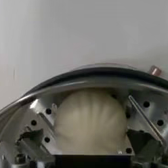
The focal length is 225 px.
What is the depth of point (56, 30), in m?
0.388
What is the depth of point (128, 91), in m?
0.234
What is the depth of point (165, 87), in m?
0.167
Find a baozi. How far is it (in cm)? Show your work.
Position in the image: (90, 122)
Edge pixels: (55, 122), (127, 122)
Apparent span = 127 - 55 = 72 px
Actual span ≈ 7.6 cm
Depth = focal length · actual span / apparent span = 225 · 7.6 / 72 = 23.8 cm
